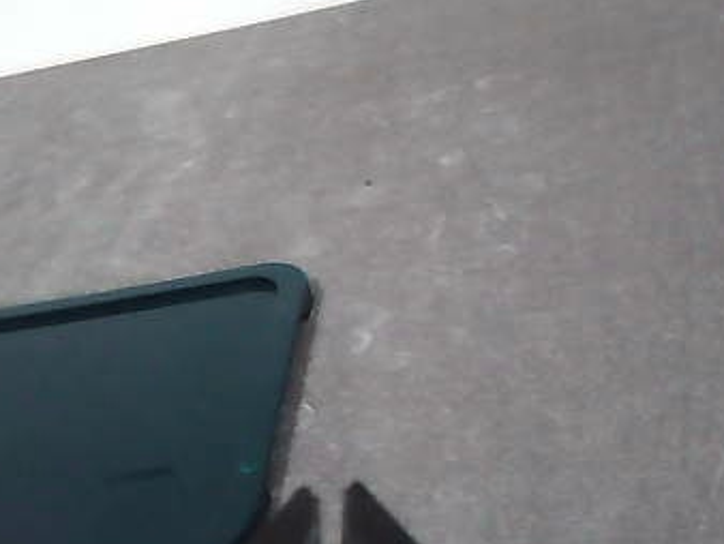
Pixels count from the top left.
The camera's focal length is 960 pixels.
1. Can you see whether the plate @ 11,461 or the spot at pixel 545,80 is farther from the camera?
The spot at pixel 545,80.
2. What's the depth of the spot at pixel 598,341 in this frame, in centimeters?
32.6 cm.
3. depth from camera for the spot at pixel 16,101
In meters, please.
0.703 m.
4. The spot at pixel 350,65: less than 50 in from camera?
Yep.
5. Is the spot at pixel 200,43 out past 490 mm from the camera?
Yep.
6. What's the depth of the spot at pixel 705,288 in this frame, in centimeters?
33.8 cm.
